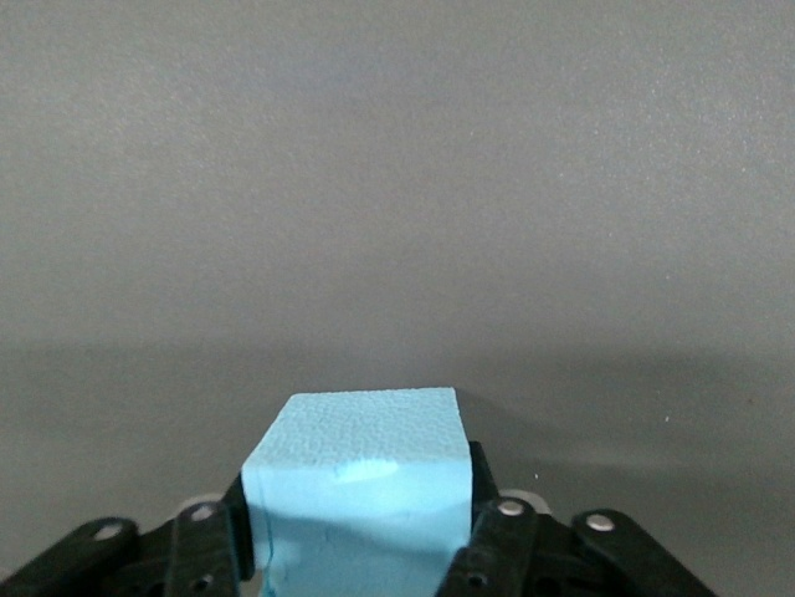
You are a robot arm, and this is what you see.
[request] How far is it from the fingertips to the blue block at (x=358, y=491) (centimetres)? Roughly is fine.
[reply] 4 centimetres
